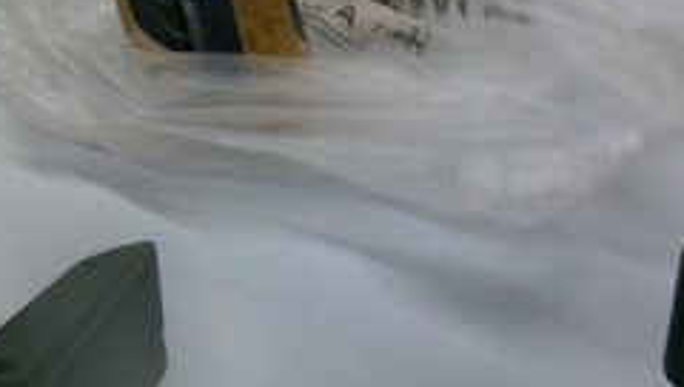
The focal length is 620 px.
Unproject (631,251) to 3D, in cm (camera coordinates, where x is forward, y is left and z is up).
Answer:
(22.6, -10.8, -2.2)

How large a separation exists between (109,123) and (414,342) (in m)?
0.20

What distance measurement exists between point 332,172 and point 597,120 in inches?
4.81

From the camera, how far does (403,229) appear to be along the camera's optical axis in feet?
0.83

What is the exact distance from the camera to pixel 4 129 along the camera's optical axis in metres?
0.35

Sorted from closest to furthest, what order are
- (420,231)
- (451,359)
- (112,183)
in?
(451,359) < (420,231) < (112,183)

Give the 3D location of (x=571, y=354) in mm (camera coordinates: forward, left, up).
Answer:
(197, -75, -53)

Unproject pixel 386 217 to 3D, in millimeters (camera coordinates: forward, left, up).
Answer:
(259, -19, -10)

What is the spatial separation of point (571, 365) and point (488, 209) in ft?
0.26

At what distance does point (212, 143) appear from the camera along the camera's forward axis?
0.30m

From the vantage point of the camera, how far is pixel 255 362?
0.692 ft

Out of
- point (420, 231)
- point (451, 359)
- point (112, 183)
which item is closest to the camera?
point (451, 359)

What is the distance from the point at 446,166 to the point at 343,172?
0.05m

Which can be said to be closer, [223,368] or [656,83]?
[223,368]

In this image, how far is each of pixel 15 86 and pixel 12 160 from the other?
1.67 inches

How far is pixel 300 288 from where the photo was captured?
235 mm

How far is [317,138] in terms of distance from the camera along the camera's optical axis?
286 millimetres

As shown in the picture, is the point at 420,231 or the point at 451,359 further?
the point at 420,231

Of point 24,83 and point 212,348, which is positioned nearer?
point 212,348

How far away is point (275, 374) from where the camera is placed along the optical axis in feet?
0.68

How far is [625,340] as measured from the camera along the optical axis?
19.8cm

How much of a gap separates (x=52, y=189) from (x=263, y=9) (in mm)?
138

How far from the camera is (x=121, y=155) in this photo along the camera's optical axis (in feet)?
1.05
